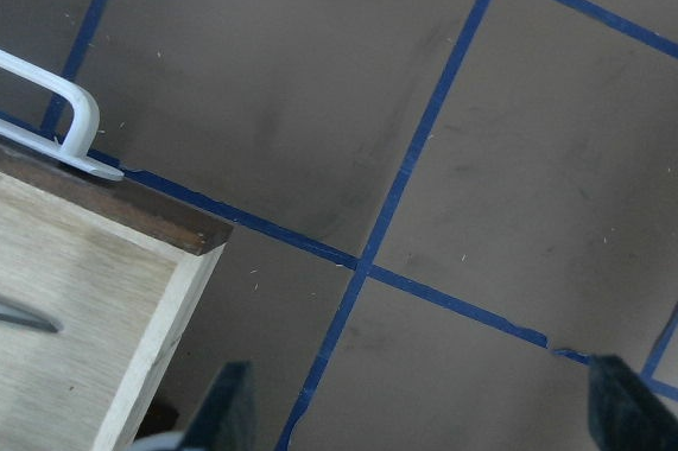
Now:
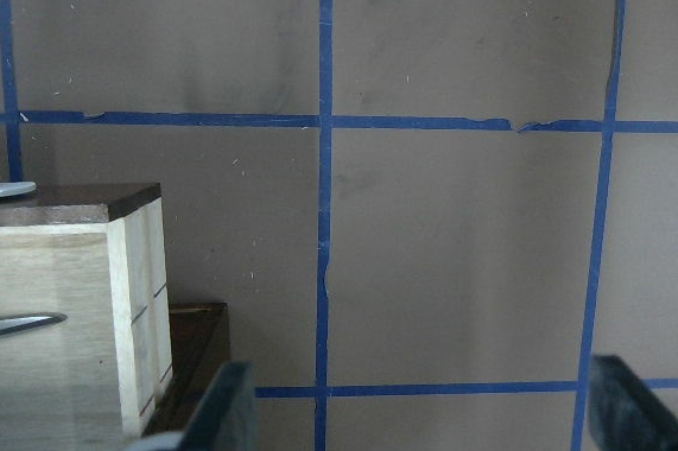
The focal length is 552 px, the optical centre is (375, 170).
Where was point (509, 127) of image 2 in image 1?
[545, 345]
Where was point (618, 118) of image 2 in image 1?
[655, 376]
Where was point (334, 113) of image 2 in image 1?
[375, 262]
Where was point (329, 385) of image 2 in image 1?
out of view
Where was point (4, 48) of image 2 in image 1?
[68, 65]
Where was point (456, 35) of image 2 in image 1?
[529, 233]
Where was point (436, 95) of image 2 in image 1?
[485, 284]
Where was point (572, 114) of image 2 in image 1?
[612, 356]
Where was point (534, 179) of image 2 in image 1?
[549, 407]
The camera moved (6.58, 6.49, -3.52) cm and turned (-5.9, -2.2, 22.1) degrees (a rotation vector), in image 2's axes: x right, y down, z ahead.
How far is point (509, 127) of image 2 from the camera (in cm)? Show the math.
Match in image 1: (545, 345)
Lens distortion: small
With the camera's turn undone = (545, 345) rotated by (5.9, 2.2, -22.1) degrees = (607, 208)
Parallax in x = 607 - 509 = 98 px
Pixels from centre = 607 - 375 = 232 px
Depth = (focal length × move right - pixels from centre × move ahead) / parallax = (552 × 6.58 - 232 × (-3.52)) / 98 = (3632.16 - (-816.64)) / 98 = 4448.8 / 98 = 45.4 cm
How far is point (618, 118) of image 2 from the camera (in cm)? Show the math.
Match in image 1: (655, 376)
Lens distortion: small
With the camera's turn undone = (655, 376) rotated by (5.9, 2.2, -22.1) degrees = (722, 196)
Parallax in x = 722 - 618 = 104 px
Pixels from centre = 722 - 375 = 347 px
Depth = (focal length × move right - pixels from centre × move ahead) / parallax = (552 × 6.58 - 347 × (-3.52)) / 104 = (3632.16 - (-1221.44)) / 104 = 4853.6 / 104 = 46.7 cm
